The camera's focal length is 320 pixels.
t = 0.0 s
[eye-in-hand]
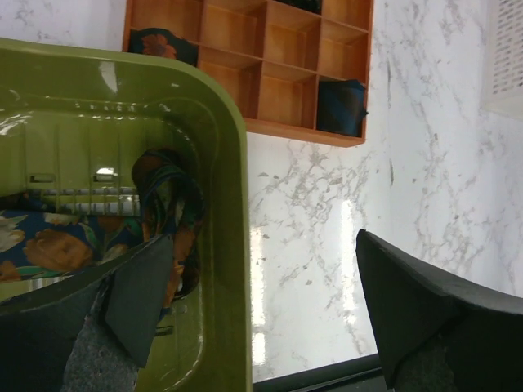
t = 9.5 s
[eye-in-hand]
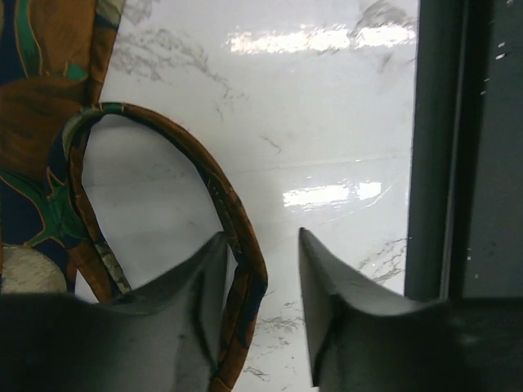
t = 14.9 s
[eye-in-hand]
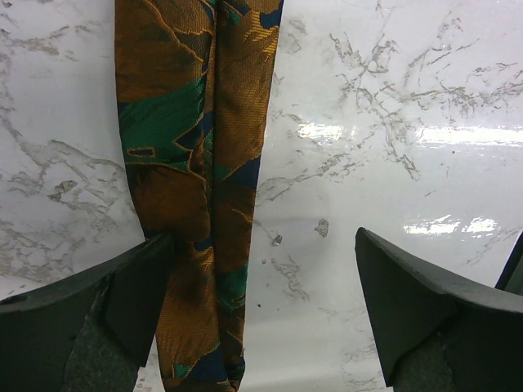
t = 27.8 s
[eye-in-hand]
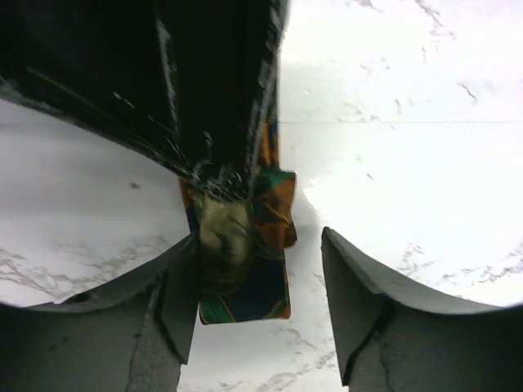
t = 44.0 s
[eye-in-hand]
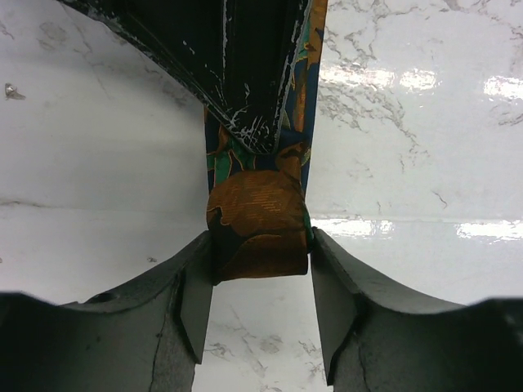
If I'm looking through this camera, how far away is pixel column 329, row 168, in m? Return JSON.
{"estimate_m": 0.170}
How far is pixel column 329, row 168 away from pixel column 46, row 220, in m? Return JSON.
{"estimate_m": 0.149}
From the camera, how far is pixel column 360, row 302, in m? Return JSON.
{"estimate_m": 0.072}
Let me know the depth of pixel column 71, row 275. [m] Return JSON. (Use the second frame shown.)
{"estimate_m": 0.171}
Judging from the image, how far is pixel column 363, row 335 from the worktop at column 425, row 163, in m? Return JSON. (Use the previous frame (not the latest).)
{"estimate_m": 0.105}
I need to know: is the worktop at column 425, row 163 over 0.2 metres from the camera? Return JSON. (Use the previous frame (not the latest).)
{"estimate": false}
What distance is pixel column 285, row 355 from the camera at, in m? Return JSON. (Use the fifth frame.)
{"estimate_m": 0.191}
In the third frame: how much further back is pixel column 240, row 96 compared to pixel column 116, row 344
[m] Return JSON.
{"estimate_m": 0.032}
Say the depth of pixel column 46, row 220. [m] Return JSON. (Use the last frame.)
{"estimate_m": 0.163}
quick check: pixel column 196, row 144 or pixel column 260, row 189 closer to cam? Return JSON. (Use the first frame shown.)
{"estimate": "pixel column 196, row 144"}
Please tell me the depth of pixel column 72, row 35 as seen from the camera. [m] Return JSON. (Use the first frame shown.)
{"estimate_m": 0.387}
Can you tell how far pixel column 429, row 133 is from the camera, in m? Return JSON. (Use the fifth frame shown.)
{"estimate_m": 0.171}
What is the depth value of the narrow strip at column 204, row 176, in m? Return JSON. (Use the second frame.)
{"estimate_m": 0.170}
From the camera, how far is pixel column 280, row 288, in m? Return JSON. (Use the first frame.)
{"estimate_m": 0.490}
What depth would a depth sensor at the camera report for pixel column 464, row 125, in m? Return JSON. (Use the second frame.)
{"estimate_m": 0.180}
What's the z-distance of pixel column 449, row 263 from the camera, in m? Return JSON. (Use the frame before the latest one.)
{"estimate_m": 0.176}
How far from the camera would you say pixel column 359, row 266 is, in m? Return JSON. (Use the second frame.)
{"estimate_m": 0.195}
